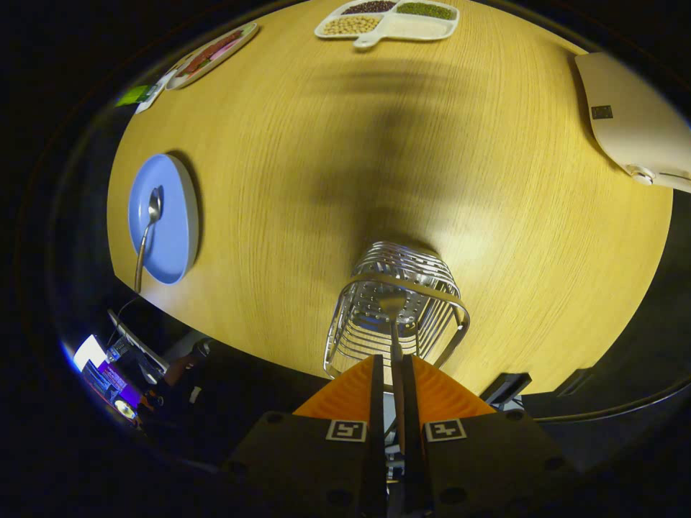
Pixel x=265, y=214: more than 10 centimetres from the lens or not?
Yes.
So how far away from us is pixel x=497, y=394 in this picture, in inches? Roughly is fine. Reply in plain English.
The camera is separated from pixel x=497, y=394 by 9 inches.
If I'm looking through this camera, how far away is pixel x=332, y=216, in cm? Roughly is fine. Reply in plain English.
Pixel x=332, y=216 sits 22 centimetres from the camera.
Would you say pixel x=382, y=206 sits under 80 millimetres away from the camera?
No.
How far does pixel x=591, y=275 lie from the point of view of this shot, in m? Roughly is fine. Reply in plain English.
Along the camera's viewing axis, pixel x=591, y=275 is 0.15 metres out.
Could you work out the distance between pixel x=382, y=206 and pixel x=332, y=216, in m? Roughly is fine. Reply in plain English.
Measured point to point, pixel x=382, y=206 and pixel x=332, y=216 are 0.05 metres apart.
